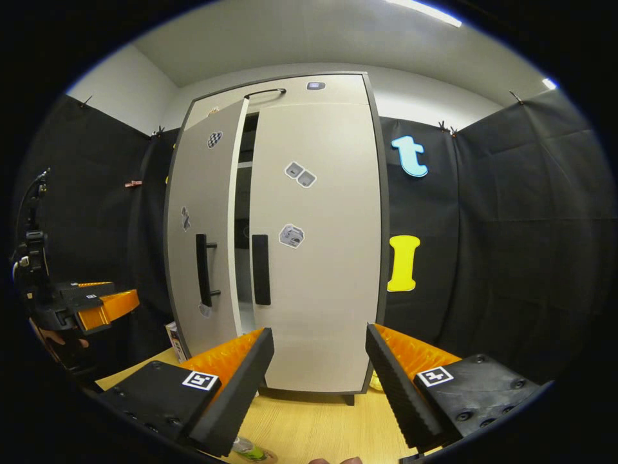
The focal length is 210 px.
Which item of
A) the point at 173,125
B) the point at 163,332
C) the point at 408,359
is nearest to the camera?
the point at 408,359

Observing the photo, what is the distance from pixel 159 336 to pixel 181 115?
5.889ft

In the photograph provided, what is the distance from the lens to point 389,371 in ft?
0.26

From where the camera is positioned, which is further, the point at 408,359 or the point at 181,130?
the point at 181,130

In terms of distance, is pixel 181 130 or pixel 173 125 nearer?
pixel 181 130

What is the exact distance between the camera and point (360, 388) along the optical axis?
347mm

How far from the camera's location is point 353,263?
0.35 metres

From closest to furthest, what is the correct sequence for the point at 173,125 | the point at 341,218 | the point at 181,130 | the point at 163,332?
the point at 341,218, the point at 181,130, the point at 163,332, the point at 173,125

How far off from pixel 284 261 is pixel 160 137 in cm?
127.1

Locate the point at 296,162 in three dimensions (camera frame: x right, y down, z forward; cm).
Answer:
(-2.4, -14.6, 36.0)

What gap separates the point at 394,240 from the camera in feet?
3.00

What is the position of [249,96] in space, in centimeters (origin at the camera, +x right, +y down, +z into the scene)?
(-16.2, -41.3, 42.5)

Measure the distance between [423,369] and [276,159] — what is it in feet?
1.29

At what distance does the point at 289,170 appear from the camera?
0.36 m

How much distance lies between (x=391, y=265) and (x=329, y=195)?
707 millimetres

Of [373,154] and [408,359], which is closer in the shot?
[408,359]

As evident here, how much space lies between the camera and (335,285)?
353mm

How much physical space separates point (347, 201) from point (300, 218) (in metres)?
0.09

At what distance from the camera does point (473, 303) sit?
2.336 ft

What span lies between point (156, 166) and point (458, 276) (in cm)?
180.0

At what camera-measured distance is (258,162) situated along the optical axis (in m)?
0.37

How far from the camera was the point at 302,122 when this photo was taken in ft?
1.20

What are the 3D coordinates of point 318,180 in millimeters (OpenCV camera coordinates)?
(16, -105, 356)
